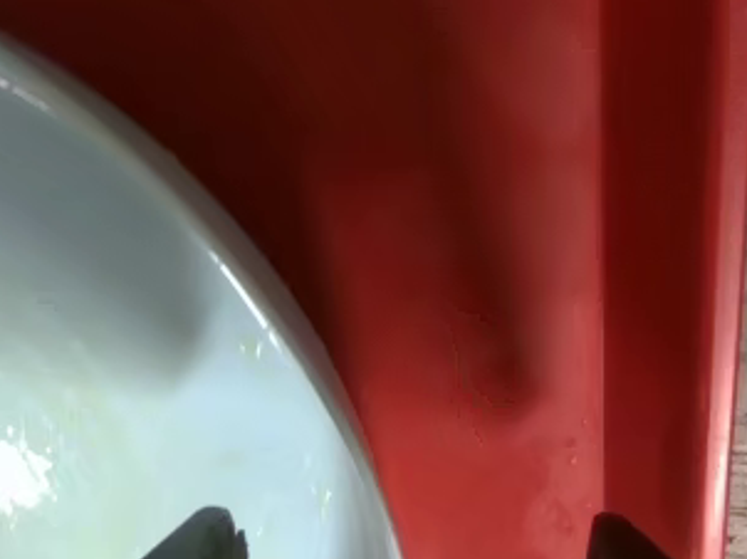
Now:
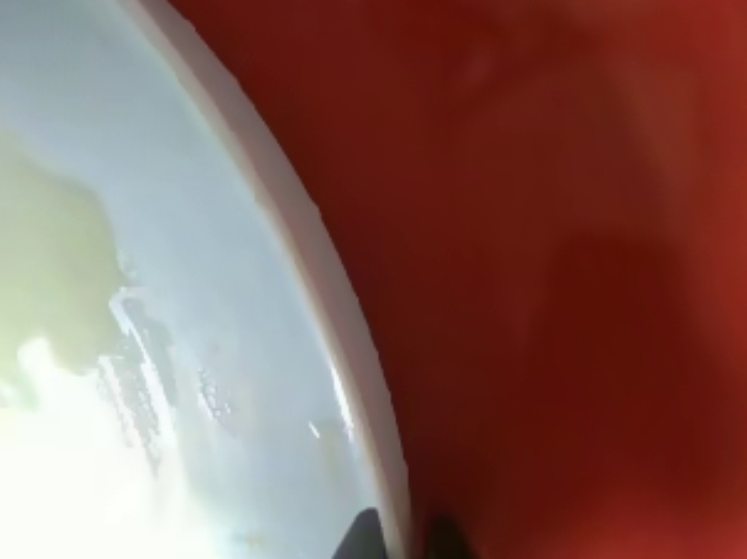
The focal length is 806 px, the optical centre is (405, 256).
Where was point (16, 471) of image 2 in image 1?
out of view
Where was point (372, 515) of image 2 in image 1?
on the gripper
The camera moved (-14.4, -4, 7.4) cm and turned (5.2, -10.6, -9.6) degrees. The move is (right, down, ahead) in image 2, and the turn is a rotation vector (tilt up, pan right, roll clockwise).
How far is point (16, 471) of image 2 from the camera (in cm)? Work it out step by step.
In image 1: out of view, so can't triangulate
Estimated depth ≈ 12.4 cm
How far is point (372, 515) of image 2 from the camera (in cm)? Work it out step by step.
In image 1: it moves with the camera, so can't triangulate
Estimated depth ≈ 8.9 cm
